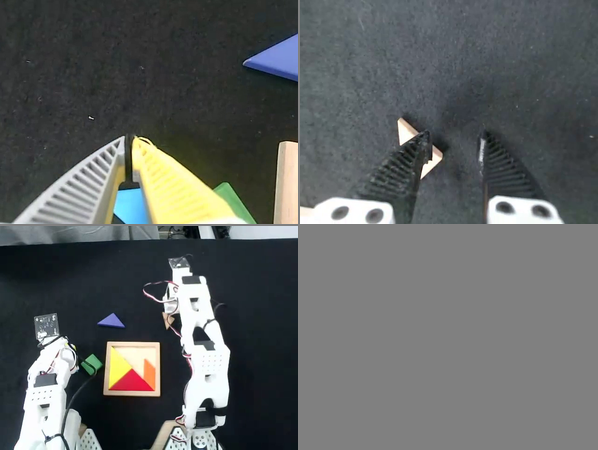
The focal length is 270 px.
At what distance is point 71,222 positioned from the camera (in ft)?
0.266

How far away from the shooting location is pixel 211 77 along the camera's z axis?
0.577 feet

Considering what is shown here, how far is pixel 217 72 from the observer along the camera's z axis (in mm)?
177

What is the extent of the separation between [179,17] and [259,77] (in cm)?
6.5

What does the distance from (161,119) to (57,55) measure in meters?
0.077

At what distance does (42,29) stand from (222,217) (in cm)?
15.7

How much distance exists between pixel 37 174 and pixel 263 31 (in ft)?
0.554

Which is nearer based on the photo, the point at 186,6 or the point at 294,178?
the point at 294,178

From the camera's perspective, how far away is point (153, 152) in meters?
0.119

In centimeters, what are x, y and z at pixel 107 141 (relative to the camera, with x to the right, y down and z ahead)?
(-2.5, 1.8, 16.2)

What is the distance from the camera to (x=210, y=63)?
7.02 inches

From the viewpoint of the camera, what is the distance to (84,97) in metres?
0.168

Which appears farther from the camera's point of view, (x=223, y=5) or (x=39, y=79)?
(x=223, y=5)

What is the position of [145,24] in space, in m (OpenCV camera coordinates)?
(-0.002, -0.059, 0.183)

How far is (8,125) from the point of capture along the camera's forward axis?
0.528ft

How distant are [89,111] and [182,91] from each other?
0.059 metres

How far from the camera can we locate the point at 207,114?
17.0 cm

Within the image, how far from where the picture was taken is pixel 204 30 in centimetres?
18.4

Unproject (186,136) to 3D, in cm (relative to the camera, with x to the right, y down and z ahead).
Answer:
(2.3, 1.4, 16.5)

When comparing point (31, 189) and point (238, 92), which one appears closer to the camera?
point (31, 189)
